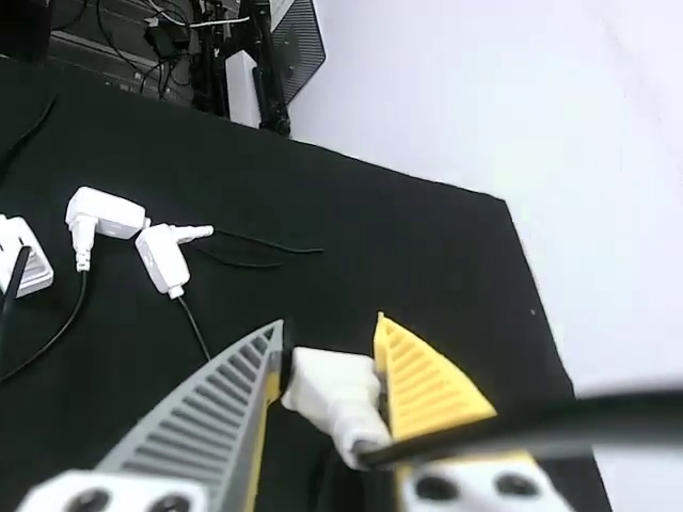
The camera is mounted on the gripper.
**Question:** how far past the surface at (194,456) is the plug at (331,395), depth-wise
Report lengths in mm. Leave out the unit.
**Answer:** 24

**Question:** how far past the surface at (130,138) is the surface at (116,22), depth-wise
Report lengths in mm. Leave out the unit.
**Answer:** 990

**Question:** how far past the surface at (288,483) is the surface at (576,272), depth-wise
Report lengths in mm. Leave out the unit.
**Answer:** 325

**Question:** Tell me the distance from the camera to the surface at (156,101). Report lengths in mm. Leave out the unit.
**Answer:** 463

